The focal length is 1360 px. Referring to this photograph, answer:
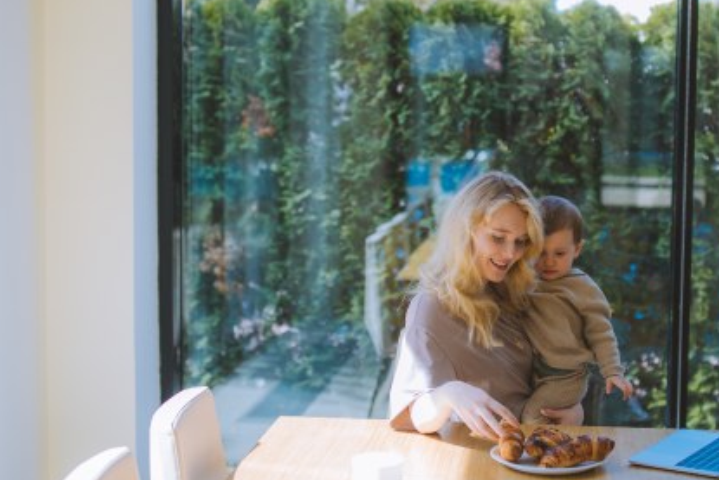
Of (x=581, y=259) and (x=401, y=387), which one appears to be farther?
(x=581, y=259)

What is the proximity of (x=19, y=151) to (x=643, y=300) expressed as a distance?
200cm

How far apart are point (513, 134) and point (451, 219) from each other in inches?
39.9

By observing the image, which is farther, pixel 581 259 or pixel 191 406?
pixel 581 259

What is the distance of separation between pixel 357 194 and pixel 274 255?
0.35 metres

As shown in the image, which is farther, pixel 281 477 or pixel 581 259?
pixel 581 259

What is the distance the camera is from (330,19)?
444 centimetres

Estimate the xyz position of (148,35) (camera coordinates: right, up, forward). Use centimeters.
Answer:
(-67, 65, 435)

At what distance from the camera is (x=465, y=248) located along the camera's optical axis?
3.42 m

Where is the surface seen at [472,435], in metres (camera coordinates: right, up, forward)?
(0.27, -0.46, 3.19)

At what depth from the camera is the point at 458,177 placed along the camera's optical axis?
4.43 metres

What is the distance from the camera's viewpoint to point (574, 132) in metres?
4.37

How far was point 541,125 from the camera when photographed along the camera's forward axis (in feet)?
14.4

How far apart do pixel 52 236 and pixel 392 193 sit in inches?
42.6

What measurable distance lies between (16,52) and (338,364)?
1441 mm

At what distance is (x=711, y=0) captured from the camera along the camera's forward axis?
14.1 feet

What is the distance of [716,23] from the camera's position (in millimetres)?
4284

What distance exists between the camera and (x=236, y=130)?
4.52m

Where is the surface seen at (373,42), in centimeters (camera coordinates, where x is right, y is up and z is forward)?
(5, 65, 444)

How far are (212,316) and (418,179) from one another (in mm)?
832

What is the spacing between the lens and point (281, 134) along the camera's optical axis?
4511mm
